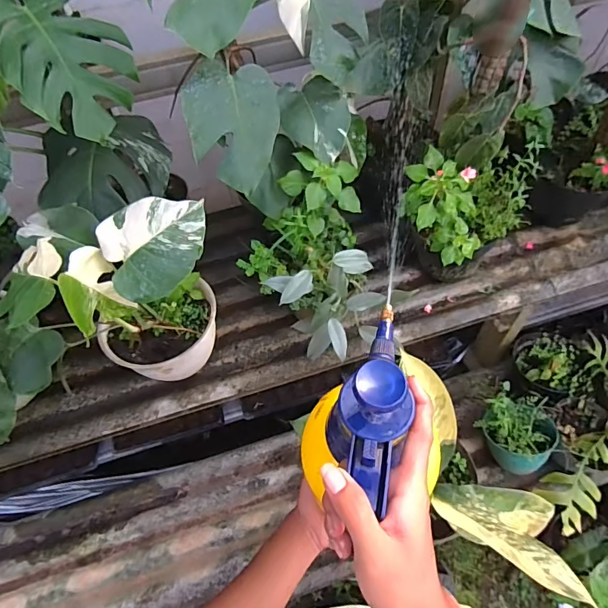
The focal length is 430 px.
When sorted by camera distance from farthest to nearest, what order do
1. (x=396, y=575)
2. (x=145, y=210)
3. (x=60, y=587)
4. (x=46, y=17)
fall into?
(x=60, y=587) → (x=46, y=17) → (x=145, y=210) → (x=396, y=575)

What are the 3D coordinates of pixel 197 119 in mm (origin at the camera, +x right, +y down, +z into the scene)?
(-155, -269, 621)

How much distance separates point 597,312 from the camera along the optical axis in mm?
1663

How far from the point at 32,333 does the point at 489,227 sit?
827 mm

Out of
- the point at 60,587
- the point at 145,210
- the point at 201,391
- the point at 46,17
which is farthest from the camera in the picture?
the point at 60,587

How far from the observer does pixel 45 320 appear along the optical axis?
657 millimetres

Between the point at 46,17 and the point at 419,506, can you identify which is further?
the point at 46,17

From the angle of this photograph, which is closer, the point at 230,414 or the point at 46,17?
the point at 46,17

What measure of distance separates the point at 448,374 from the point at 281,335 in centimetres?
58.6

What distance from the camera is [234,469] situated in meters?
1.059

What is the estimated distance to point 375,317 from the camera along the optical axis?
92.9 cm

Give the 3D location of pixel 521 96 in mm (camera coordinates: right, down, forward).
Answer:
(356, -340, 699)

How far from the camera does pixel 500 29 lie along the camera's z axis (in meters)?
0.654

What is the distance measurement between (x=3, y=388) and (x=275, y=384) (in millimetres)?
458

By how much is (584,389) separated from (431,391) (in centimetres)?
50.4

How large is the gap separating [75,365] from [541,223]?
1126 mm

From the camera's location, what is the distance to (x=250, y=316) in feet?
3.117

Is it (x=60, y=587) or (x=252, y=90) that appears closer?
(x=252, y=90)

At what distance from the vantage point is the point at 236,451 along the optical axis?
1071 mm

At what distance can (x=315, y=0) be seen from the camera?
2.122 ft

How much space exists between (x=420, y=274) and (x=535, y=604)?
102.3 centimetres

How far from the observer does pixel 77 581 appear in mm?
950

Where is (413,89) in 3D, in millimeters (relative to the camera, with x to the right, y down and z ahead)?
(210, -413, 820)
